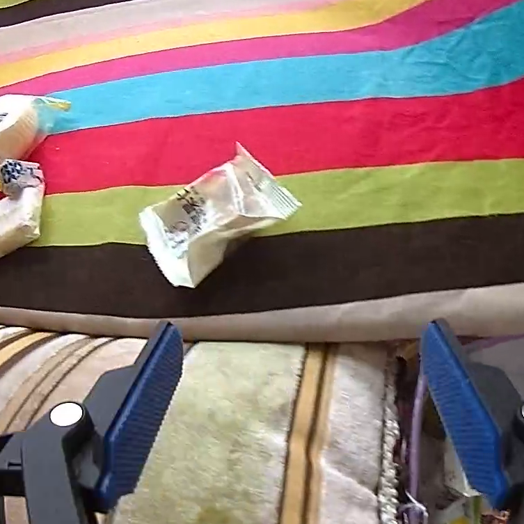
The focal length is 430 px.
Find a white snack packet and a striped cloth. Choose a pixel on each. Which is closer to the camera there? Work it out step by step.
White snack packet: pixel (191, 229), depth ≈ 22.1 cm
Striped cloth: pixel (407, 30), depth ≈ 33.3 cm
Comparison: 22.1 < 33.3
Closer to the camera: white snack packet
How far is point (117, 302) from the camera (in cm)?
20.8
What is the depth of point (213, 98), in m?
0.309
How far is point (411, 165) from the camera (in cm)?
25.2
